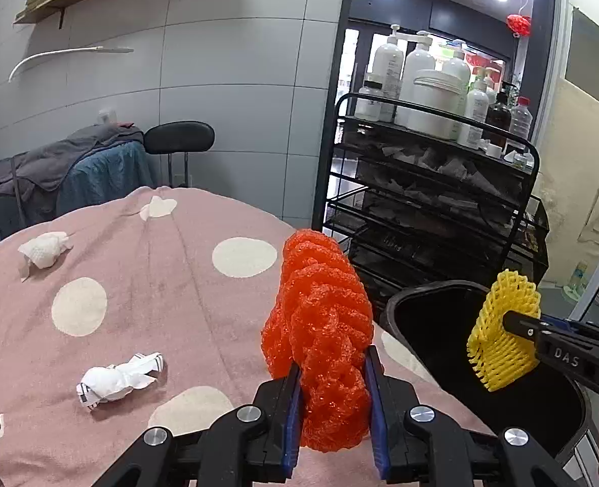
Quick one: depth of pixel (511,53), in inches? Around 128.8 inches.
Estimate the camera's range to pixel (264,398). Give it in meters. Pixel (264,398) sits about 0.085 meters away.
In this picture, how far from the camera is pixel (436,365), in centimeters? Pixel (436,365) sits about 48.7 centimeters away.
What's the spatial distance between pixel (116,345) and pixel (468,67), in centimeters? Approximately 87.4 centimeters.
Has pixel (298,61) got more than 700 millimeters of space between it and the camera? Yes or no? yes
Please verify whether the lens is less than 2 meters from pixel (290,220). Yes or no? yes
